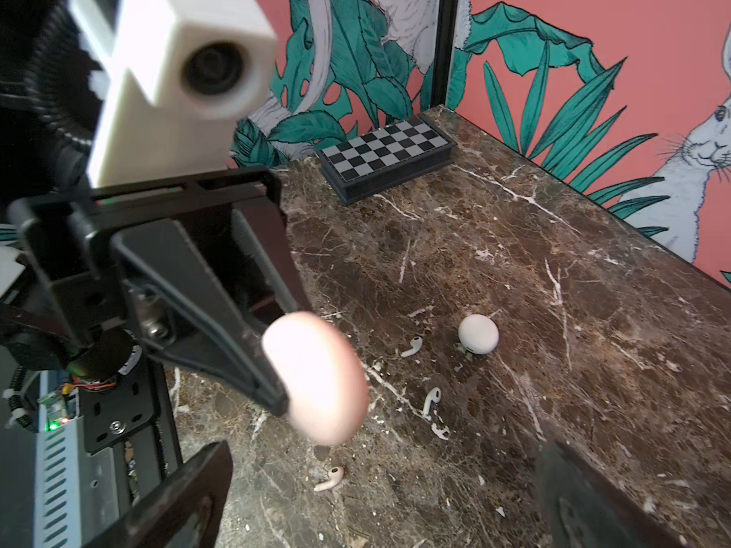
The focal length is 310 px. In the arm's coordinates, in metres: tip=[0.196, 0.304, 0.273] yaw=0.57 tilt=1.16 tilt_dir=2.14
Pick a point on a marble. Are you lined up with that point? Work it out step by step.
Marble: at (635, 366)
Where the gripper would land if lowered straight down: (381, 524)
Offset right in the picture ≈ 0.316 m
Offset up in the picture ≈ 0.142 m
Picture right, in the arm's axes = (cos(yaw), sin(yaw)) = (cos(0.57), sin(0.57)) = (0.842, 0.540)
Picture up, in the arm's axes = (-sin(yaw), cos(yaw)) = (-0.540, 0.842)
Move = offset right * picture right + offset up * picture up = 0.316 * (0.842, 0.540) + 0.142 * (-0.540, 0.842) = (0.189, 0.290) m
Target = tip + move = (0.196, 0.304) + (0.189, 0.290) = (0.385, 0.594) m
Distance to move = sqrt(0.189^2 + 0.290^2) = 0.346 m
Lined up (within 0.02 m)? 0.346 >= 0.02, so no
